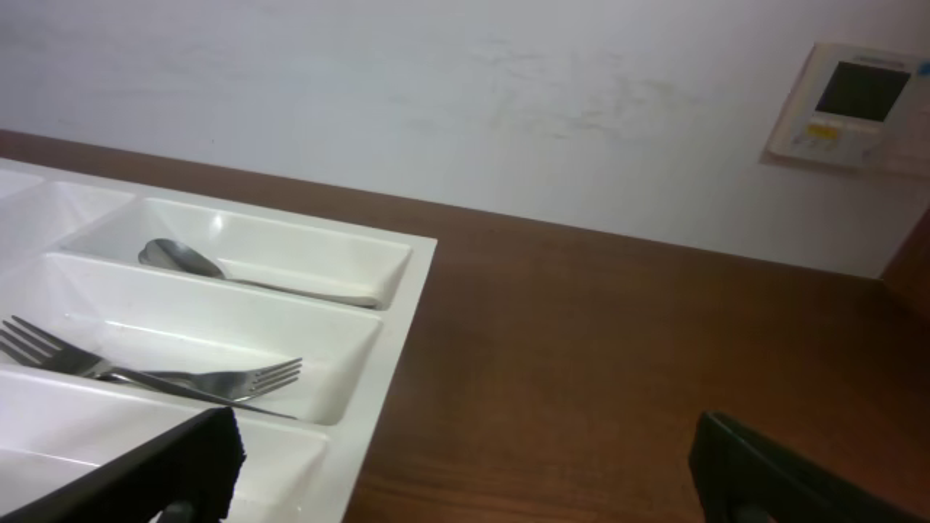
Operator: Measured only along the gripper's pointing direction, how far away from the fingertips is the fork seen at (50, 355)? (in centimeters)
Robot: 16.7 cm
Operator: The distance from the gripper fingertips to the spoon is what? (in centimeters)
Robot: 39.9 cm
Operator: You're trying to reach the fork seen at (50, 355). Move left or right?
Robot: left
